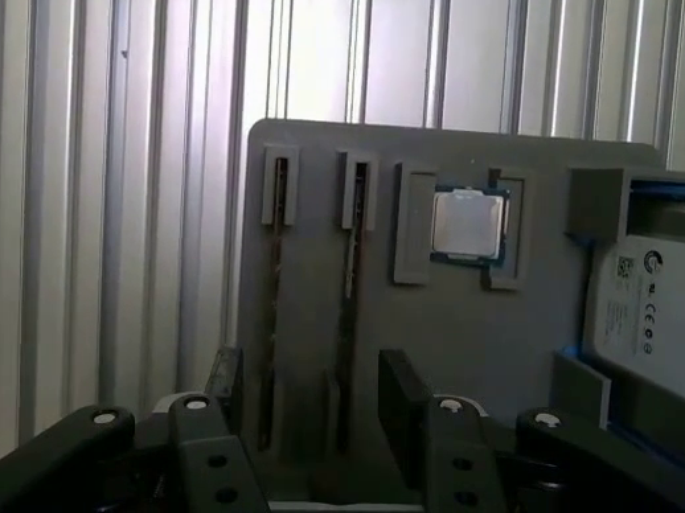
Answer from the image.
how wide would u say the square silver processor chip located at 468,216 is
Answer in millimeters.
32 mm
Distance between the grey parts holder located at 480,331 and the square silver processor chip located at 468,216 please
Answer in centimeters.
6.0 cm
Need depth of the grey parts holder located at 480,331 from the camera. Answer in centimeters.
25.9 cm
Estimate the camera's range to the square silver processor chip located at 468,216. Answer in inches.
9.7 in
